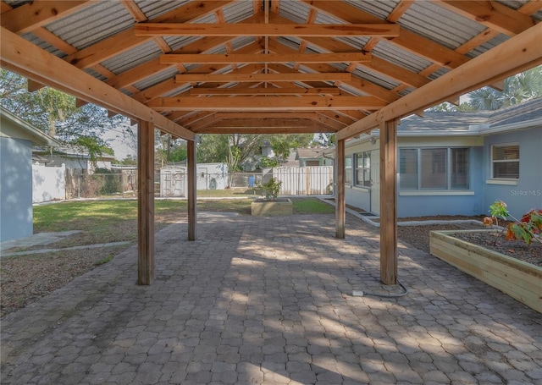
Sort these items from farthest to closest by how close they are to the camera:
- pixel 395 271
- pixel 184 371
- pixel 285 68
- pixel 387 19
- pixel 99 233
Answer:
pixel 99 233, pixel 285 68, pixel 395 271, pixel 387 19, pixel 184 371

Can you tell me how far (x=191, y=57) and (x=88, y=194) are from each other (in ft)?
66.2

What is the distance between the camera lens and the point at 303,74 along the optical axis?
461cm

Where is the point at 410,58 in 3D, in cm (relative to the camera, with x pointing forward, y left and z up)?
(391, -160, 154)

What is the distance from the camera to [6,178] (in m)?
8.10

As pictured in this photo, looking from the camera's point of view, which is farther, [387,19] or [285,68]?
[285,68]

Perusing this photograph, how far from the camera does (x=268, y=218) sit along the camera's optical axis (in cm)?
1196

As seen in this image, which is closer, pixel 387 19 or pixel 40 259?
pixel 387 19

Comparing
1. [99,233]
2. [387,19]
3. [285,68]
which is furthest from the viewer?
[99,233]

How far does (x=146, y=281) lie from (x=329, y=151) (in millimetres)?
14299

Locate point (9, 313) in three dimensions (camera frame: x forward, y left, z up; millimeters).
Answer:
(3992, 3076, -1426)

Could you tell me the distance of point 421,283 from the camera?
4934 mm

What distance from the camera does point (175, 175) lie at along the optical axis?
2105cm

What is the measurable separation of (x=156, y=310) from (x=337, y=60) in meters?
3.67

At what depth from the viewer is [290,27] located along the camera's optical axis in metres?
3.35

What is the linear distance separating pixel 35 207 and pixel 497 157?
18.0 meters

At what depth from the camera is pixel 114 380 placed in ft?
8.74

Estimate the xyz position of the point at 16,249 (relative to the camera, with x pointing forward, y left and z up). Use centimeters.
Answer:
(740, 556, -124)

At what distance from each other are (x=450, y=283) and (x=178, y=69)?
16.2ft

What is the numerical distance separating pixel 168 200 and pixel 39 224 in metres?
8.11

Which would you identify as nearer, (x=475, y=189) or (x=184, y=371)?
(x=184, y=371)

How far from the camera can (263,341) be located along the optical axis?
329 centimetres

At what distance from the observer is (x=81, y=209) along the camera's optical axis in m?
14.7
